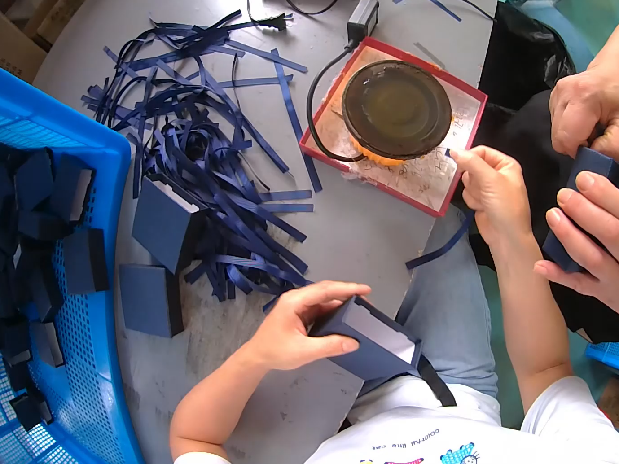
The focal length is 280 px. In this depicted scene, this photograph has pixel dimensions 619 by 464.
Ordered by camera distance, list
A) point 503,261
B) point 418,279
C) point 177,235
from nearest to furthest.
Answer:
point 503,261
point 177,235
point 418,279

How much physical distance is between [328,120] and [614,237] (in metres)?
0.329

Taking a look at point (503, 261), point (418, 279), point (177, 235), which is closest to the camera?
point (503, 261)

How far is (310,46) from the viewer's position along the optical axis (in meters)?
0.349

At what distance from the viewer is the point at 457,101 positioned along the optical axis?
12.60 inches

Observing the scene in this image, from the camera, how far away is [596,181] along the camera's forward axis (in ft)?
0.336

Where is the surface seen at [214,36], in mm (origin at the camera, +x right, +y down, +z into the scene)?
(-177, -319, 363)

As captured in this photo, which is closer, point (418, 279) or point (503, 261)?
point (503, 261)

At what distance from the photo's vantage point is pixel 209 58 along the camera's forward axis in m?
0.367

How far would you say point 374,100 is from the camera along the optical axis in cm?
25.6

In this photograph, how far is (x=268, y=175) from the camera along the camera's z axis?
0.343 m

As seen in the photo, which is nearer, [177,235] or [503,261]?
[503,261]

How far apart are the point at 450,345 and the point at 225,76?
1.779 ft

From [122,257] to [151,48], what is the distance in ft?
1.240

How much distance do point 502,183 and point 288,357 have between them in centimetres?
25.9

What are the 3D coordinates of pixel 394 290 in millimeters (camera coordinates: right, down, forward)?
(103, 73, 326)

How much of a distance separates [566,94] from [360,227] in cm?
26.6

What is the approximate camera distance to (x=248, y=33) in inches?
14.24

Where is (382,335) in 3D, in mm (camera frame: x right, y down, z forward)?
(68, 101, 251)

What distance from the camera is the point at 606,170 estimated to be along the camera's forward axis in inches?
3.86

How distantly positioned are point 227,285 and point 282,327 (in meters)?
0.116

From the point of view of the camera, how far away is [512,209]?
204 mm
